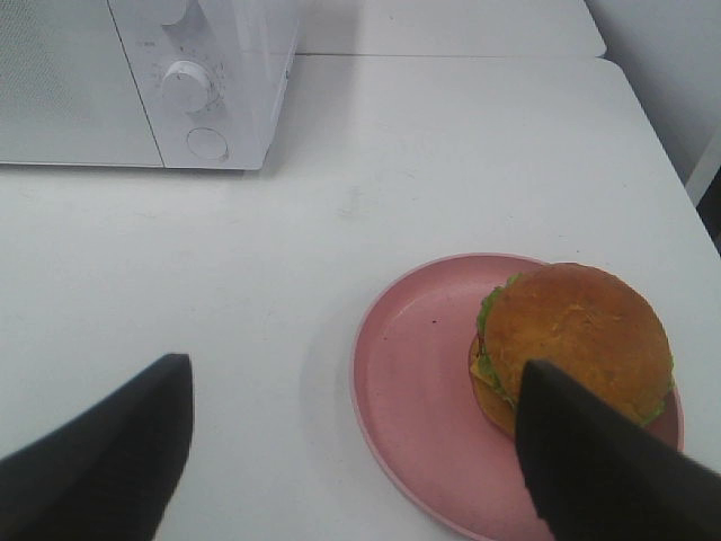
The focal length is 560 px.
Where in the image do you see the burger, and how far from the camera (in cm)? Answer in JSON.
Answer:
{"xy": [575, 339], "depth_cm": 29.1}

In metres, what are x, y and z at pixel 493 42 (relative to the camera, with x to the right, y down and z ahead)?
(0.168, -0.263, 0.716)

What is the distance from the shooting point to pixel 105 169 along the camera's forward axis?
55.9 centimetres

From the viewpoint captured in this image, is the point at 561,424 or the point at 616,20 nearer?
the point at 561,424

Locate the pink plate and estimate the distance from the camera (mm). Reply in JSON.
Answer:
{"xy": [411, 373], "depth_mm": 393}

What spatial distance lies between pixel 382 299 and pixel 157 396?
1.054 feet

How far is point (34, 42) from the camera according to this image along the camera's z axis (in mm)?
446

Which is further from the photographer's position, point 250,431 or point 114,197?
point 114,197

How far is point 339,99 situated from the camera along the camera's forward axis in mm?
635

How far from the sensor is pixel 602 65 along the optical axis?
0.675 metres

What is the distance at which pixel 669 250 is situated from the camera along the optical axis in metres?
0.475

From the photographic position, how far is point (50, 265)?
0.476 meters

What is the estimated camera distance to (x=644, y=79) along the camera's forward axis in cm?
68.1

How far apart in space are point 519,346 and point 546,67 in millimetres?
475

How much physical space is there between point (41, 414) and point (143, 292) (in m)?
0.111

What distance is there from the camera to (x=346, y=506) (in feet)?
1.113

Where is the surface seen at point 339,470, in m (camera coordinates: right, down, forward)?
(-0.013, 0.138, 0.354)

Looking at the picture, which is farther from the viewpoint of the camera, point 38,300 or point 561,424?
point 38,300

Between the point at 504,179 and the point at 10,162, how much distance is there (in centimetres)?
46.8
